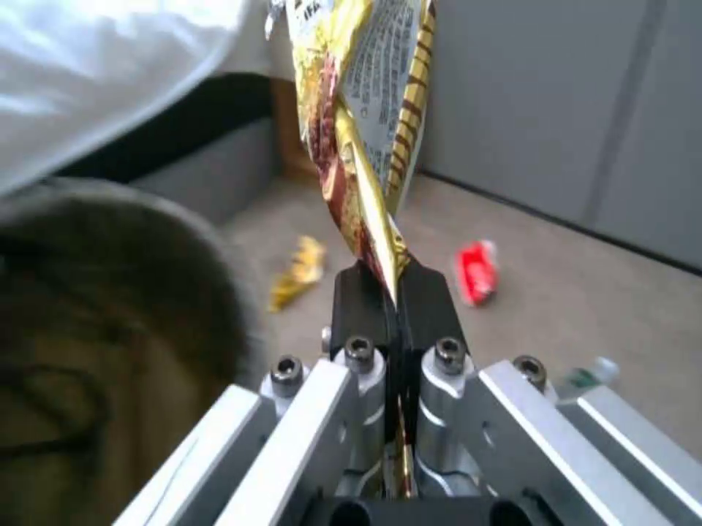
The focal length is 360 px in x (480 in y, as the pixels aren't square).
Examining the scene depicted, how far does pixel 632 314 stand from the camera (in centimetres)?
79.4

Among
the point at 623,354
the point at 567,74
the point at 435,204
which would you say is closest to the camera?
the point at 623,354

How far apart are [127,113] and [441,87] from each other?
0.87m

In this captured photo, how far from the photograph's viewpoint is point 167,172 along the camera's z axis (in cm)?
91.6

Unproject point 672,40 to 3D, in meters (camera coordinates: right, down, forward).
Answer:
(0.696, -0.363, 0.763)

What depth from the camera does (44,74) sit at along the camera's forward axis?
2.110ft

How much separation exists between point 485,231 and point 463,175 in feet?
0.78

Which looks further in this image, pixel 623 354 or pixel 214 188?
pixel 214 188

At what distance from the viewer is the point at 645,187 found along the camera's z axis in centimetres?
90.1

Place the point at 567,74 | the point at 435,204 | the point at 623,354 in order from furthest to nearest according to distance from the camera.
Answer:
the point at 435,204 > the point at 567,74 > the point at 623,354

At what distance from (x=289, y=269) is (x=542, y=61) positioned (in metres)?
0.79

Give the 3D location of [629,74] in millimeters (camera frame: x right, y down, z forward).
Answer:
(658, -336, 830)

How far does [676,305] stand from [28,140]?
1.38 metres

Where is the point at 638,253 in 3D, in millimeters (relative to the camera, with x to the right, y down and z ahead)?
(779, -21, 952)

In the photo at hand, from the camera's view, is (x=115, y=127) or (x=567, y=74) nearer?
(x=115, y=127)

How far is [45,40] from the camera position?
63.6 cm

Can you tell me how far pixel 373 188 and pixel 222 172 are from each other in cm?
101.8

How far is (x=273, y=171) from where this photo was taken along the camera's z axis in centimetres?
121.2

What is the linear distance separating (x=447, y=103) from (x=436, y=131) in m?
0.09

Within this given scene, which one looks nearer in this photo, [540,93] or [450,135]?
[540,93]

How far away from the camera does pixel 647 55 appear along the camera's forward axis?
797 millimetres

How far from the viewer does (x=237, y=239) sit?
1040 mm

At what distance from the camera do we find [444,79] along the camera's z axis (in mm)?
1111
